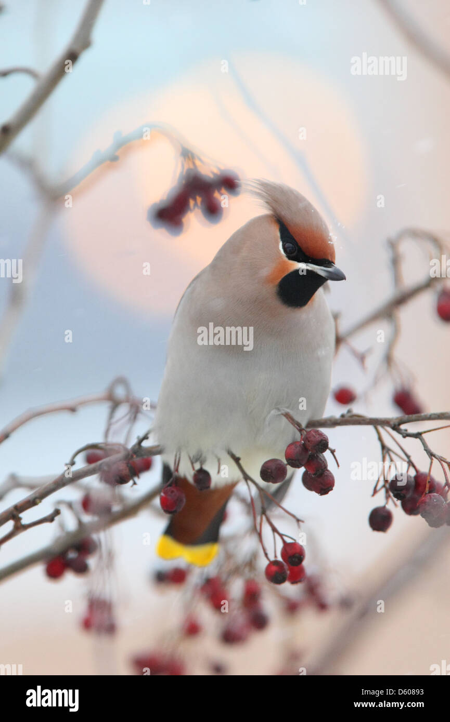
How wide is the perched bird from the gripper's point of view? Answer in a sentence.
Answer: To fit around the perched bird, the fingers should spread 7.5 cm.
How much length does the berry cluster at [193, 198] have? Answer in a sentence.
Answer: Judging from the image, the berry cluster at [193, 198] is about 4.6 cm long.
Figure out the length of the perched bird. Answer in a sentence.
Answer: The longest side of the perched bird is approximately 17.2 cm.
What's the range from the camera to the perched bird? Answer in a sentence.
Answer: Seen from the camera, the perched bird lies at a depth of 45.4 cm.
